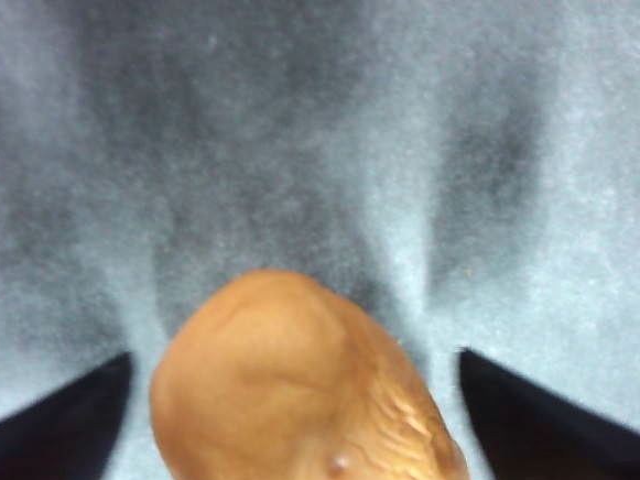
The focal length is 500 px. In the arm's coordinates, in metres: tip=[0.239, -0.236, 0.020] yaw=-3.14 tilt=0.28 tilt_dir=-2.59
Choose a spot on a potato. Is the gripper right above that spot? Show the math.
Potato: pixel (304, 413)
Spot straight below the gripper: (295, 365)
Offset right in the picture ≈ -0.008 m
Offset up in the picture ≈ 0.007 m, ignoring height (the point only appears below the landing spot because of the viewpoint)
Picture right, in the arm's axes = (cos(yaw), sin(yaw)) = (cos(-3.14), sin(-3.14)) = (-1.000, -0.002)
Picture up, in the arm's axes = (-sin(yaw), cos(yaw)) = (0.002, -1.000)
Move = offset right · picture right + offset up · picture up = -0.008 · (-1.000, -0.002) + 0.007 · (0.002, -1.000) = (0.008, -0.007) m
Goal = tip + move = (0.239, -0.236) + (0.008, -0.007) = (0.247, -0.243) m
Distance to move = √(0.008² + (-0.007)²) = 0.011 m
Lined up (within 0.02 m)? 0.011 < 0.02, so yes
